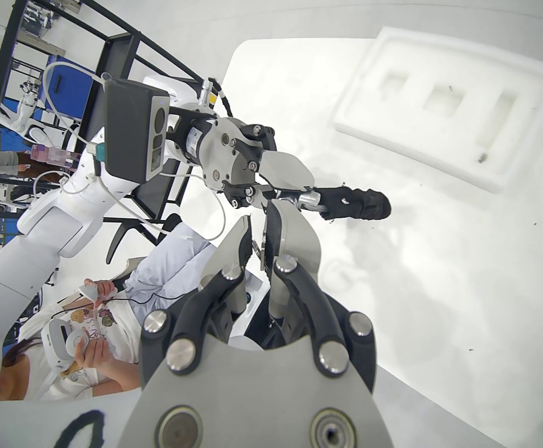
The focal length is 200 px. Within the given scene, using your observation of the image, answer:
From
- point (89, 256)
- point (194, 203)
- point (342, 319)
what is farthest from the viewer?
point (89, 256)

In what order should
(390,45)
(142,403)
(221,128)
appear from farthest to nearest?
(390,45)
(221,128)
(142,403)

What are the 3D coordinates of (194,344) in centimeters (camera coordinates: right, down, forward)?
(-2.1, 3.8, 5.8)

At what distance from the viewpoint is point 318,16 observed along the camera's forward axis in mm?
1132

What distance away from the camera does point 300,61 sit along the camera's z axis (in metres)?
0.489

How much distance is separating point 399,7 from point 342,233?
1.295 meters

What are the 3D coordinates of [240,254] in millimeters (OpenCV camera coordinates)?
(-13, 20, 102)

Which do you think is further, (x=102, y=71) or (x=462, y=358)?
(x=102, y=71)

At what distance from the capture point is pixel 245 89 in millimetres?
576

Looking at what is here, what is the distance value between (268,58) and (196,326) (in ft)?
2.195

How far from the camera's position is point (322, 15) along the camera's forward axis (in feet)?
3.670

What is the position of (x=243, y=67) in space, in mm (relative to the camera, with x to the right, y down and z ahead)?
(-65, -438, 585)

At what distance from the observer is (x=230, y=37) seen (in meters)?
1.501

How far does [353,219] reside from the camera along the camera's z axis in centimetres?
40.8

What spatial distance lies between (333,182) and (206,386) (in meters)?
0.432

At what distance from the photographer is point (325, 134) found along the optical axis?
1.472 feet

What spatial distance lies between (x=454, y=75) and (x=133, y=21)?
389.0 centimetres

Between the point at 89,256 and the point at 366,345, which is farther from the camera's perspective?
the point at 89,256

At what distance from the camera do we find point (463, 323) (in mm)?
304

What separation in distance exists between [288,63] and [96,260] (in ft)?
9.633

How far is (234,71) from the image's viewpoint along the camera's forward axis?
602mm

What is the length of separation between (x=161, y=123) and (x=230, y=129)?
6.5 centimetres

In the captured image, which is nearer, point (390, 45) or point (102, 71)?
point (390, 45)
